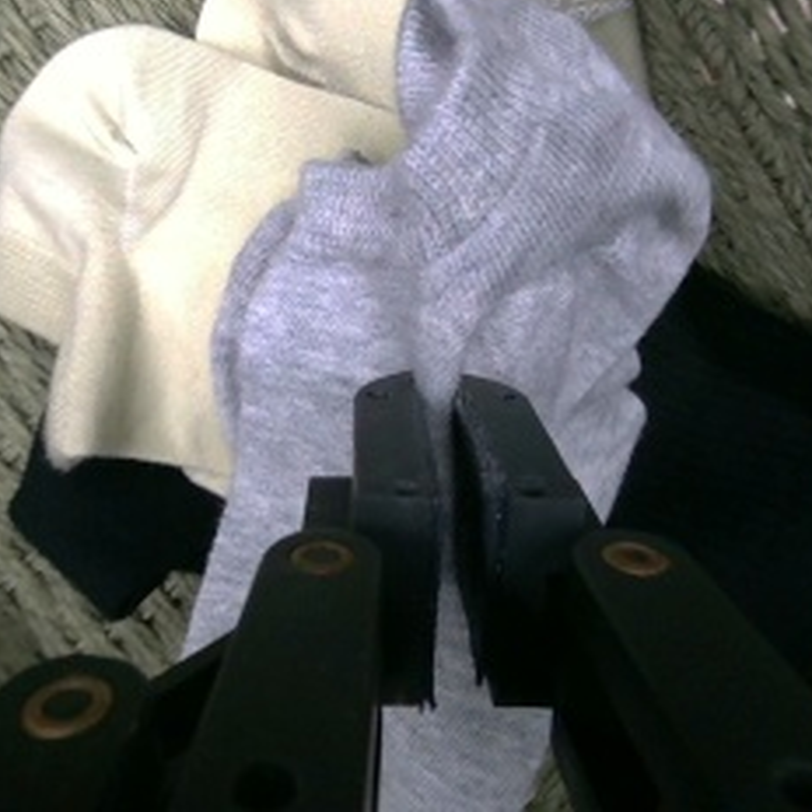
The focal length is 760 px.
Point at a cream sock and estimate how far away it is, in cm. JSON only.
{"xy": [162, 138], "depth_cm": 15.3}
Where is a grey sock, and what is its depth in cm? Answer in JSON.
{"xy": [488, 257], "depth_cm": 10.8}
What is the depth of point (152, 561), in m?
0.154
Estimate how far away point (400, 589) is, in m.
0.079
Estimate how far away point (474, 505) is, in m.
0.087
